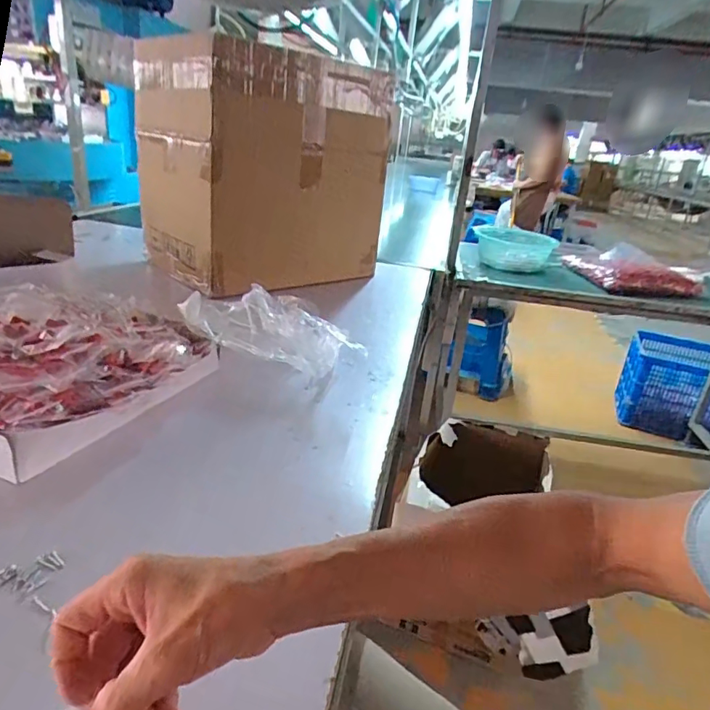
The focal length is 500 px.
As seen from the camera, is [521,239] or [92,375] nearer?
[92,375]

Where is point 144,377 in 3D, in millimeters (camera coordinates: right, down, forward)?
(-258, 28, 618)

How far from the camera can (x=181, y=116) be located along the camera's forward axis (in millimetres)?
1088

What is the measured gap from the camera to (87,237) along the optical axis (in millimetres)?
1675

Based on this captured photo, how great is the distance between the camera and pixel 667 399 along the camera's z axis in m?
2.51

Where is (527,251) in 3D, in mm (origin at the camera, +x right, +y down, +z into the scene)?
(611, -367, 1788)

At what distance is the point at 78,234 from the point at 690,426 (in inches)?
107.56

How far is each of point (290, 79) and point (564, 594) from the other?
44.83 inches

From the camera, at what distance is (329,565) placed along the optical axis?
0.987 ft

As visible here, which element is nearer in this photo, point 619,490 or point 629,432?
point 619,490

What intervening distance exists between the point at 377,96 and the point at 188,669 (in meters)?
1.33

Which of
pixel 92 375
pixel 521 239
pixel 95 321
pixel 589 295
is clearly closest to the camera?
pixel 92 375

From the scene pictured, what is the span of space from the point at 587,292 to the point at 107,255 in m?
1.57

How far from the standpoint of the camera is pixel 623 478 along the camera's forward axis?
2.13 metres

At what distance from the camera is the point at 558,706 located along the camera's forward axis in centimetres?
112.3

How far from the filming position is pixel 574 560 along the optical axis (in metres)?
0.34

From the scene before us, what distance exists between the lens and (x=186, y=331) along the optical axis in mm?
805

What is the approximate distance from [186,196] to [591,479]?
191.4 cm

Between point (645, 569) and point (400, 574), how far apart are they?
15.6 centimetres

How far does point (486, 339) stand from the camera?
104.28 inches

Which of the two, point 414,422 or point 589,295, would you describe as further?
point 414,422

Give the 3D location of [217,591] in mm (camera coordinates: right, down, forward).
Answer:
(-74, 126, 270)

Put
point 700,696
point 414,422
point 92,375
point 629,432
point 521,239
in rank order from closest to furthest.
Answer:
point 92,375, point 700,696, point 521,239, point 414,422, point 629,432
